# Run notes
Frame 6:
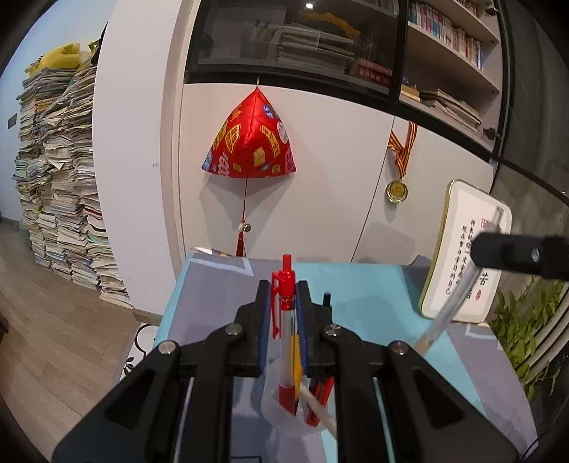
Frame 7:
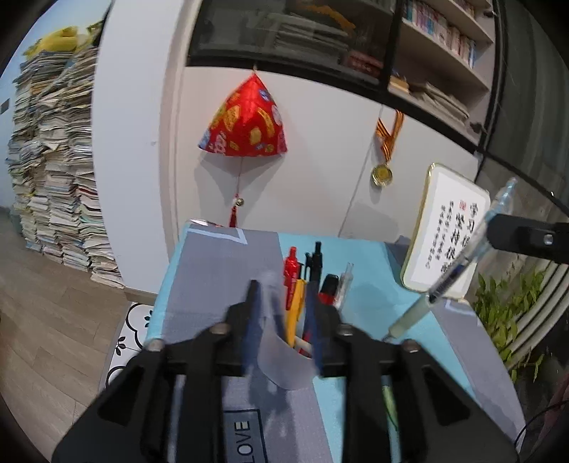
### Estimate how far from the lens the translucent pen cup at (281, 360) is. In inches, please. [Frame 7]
around 6.2 inches

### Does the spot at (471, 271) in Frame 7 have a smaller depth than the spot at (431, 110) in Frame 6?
yes

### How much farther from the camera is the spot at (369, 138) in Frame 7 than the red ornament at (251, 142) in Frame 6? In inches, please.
8.3 inches

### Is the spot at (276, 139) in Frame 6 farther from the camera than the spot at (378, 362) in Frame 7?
yes

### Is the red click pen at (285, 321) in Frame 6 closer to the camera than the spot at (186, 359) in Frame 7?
no

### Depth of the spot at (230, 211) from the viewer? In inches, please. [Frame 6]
around 22.3 inches

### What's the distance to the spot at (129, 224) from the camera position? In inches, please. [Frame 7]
around 21.1 inches

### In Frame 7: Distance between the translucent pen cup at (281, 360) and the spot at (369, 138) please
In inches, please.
around 22.7 inches

